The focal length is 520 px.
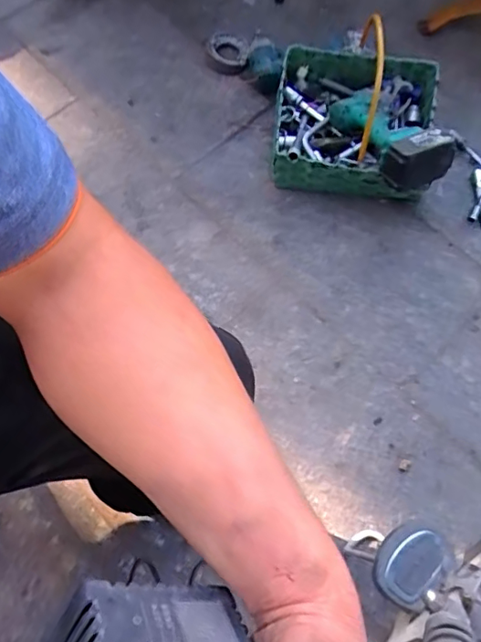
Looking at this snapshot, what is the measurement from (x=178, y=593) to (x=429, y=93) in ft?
3.56

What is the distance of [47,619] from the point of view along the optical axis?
763 millimetres

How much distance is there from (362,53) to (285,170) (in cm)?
30.4

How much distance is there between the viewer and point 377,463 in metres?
0.86

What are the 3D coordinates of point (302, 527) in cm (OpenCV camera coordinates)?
(3.2, 10.7, 27.0)

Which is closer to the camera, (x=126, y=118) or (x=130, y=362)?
(x=130, y=362)

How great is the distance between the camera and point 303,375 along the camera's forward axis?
3.015 ft

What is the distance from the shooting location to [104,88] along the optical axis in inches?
46.05

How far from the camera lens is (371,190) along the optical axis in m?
1.00

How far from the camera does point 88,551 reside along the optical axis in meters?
0.79

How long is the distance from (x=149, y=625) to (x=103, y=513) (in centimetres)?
60.9

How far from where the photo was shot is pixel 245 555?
10.70 inches

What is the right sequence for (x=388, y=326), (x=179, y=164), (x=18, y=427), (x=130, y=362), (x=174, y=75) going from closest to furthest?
(x=130, y=362) → (x=18, y=427) → (x=388, y=326) → (x=179, y=164) → (x=174, y=75)

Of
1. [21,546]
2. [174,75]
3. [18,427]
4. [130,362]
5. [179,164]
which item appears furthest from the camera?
[174,75]

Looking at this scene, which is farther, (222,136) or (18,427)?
(222,136)

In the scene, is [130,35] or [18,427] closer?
[18,427]

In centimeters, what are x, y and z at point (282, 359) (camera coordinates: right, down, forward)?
(7.6, 6.9, 93.7)

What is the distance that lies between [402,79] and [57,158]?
3.309 feet

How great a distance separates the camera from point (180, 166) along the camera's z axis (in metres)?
1.06

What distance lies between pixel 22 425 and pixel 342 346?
0.68 meters

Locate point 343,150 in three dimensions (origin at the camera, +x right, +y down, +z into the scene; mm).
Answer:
(207, -343, 1045)

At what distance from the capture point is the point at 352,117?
1.04 meters

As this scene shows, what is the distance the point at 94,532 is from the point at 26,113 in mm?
703
